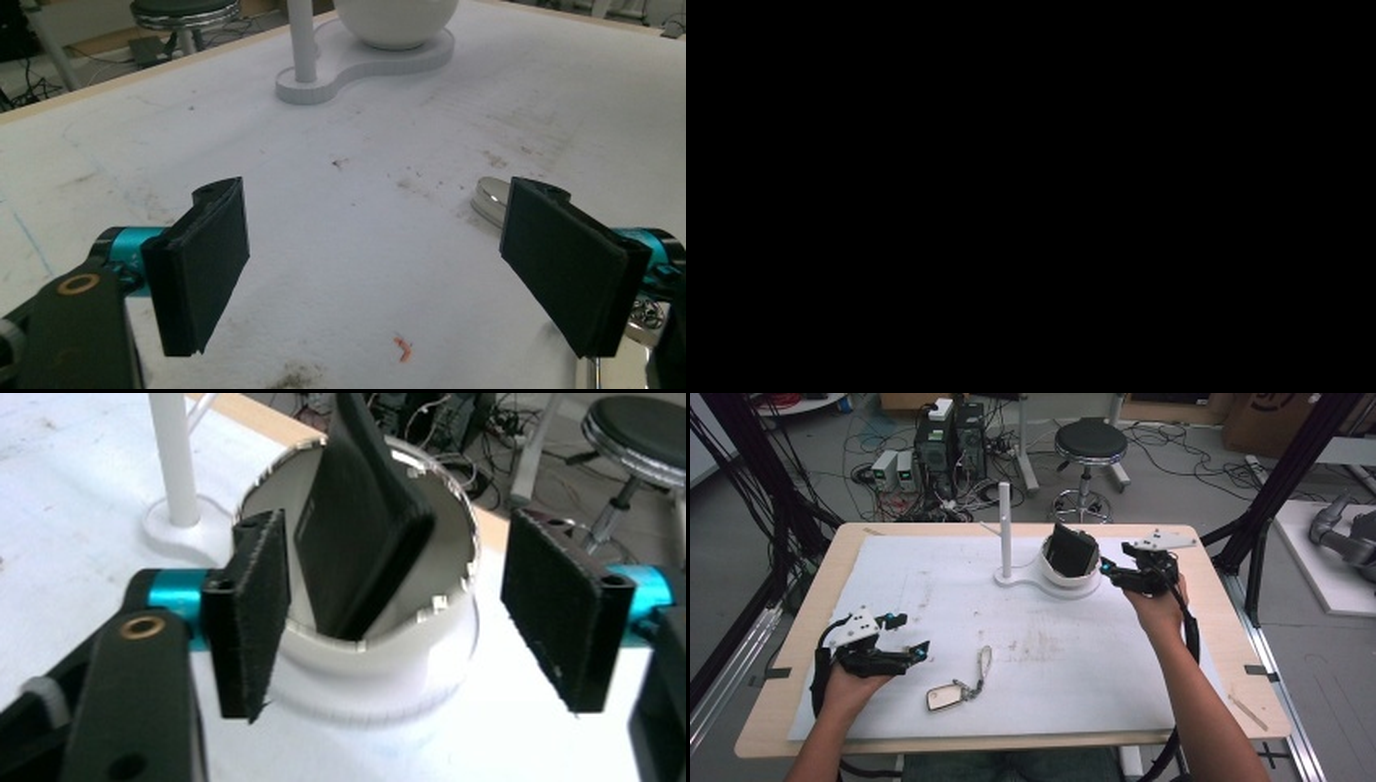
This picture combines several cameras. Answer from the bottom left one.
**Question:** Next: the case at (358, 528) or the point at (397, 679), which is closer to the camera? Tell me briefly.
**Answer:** That would be the case at (358, 528).

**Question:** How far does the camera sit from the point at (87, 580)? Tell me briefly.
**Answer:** I'd say 303 mm.

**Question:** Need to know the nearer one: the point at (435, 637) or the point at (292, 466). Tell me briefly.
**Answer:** Going with the point at (435, 637).

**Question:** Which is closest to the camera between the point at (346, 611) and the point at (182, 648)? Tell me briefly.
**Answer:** The point at (182, 648), it seems.

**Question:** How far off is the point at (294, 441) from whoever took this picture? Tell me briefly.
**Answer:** 475 mm, roughly.

